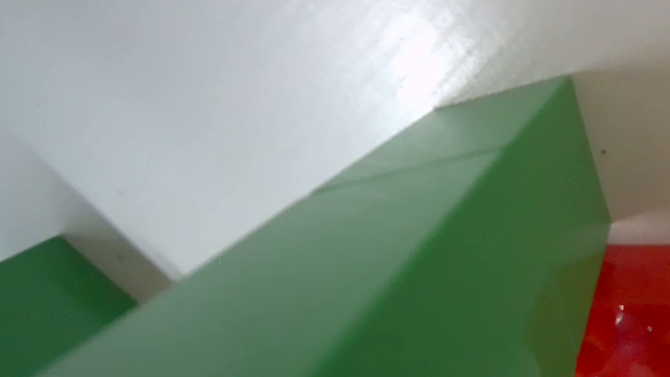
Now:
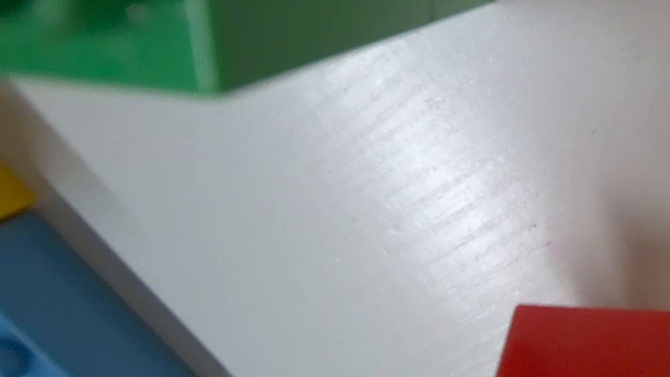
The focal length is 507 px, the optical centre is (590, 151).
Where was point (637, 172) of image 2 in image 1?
out of view
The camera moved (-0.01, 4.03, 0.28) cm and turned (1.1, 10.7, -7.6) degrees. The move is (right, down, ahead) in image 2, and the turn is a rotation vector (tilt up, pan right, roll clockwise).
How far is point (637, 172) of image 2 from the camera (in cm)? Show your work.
Match in image 1: out of view, so can't triangulate
Depth by eye ≈ 11.4 cm
